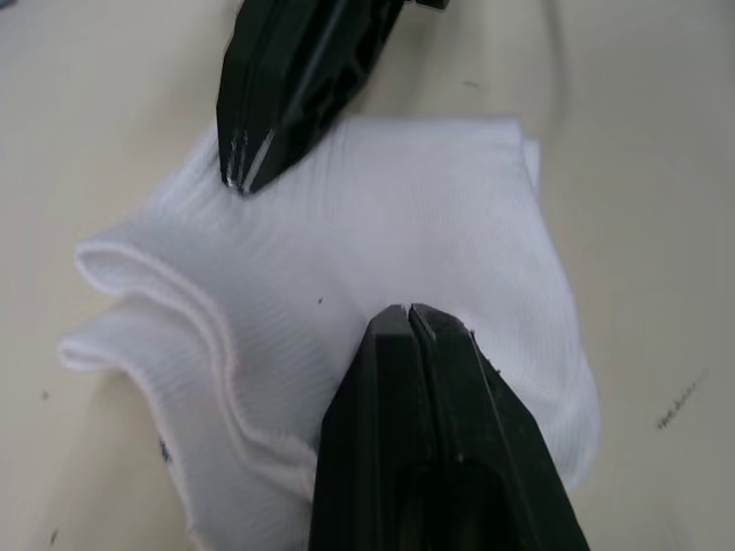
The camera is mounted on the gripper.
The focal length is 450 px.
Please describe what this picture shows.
A folded white ribbed fabric item lies on a pale, marked surface, with two black gripper fingers positioned over it.
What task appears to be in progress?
Possibly grasping or folding a piece of fabric.
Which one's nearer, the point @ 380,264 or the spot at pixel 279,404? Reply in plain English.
The spot at pixel 279,404, it seems.
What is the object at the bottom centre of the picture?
It is a black, tapered gripper finger.
